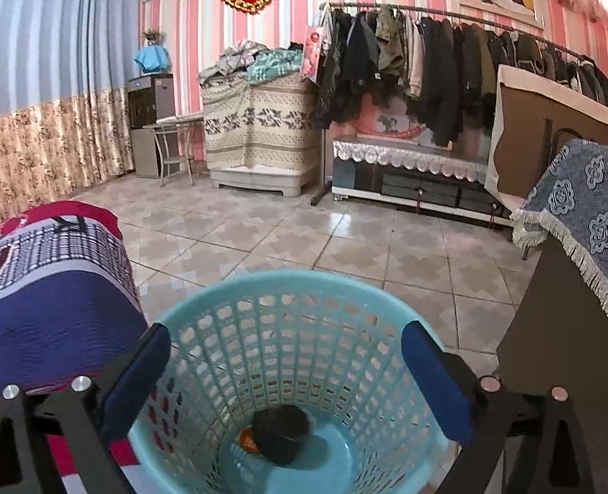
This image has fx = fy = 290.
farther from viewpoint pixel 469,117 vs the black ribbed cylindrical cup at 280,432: pixel 469,117
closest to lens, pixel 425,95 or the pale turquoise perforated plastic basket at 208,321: the pale turquoise perforated plastic basket at 208,321
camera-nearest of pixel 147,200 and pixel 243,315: pixel 243,315
